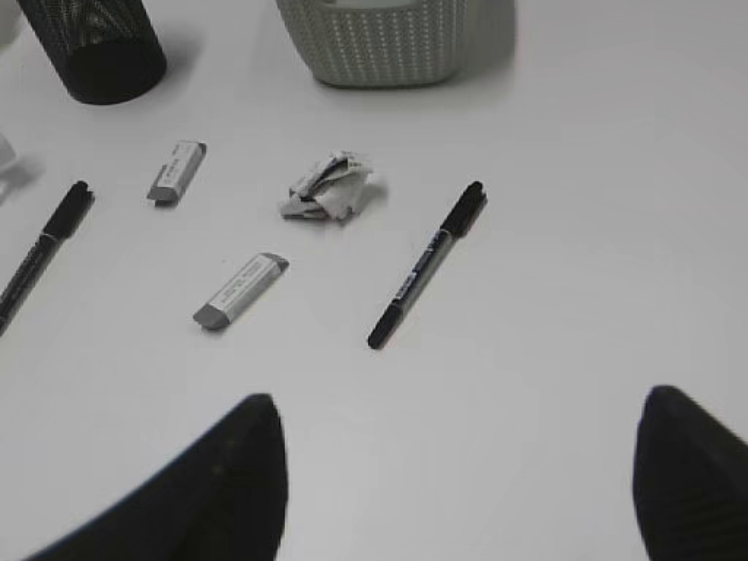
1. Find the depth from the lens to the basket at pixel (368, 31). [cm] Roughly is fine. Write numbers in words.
fifty centimetres
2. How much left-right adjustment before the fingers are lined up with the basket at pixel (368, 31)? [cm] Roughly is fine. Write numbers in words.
six centimetres to the left
